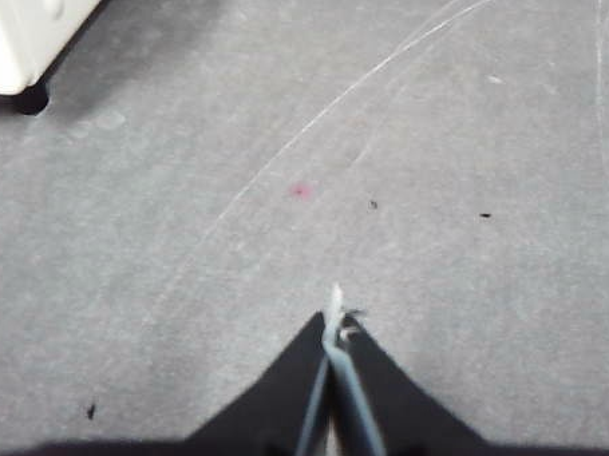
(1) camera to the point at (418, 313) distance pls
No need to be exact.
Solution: Around 9 inches.
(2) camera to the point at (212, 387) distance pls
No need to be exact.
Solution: Around 9 inches.
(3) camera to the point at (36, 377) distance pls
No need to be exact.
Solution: Around 9 inches.
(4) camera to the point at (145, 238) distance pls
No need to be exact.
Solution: Around 10 inches.
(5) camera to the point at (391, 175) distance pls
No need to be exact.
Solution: Around 12 inches.
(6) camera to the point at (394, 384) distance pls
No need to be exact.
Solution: Around 4 inches.
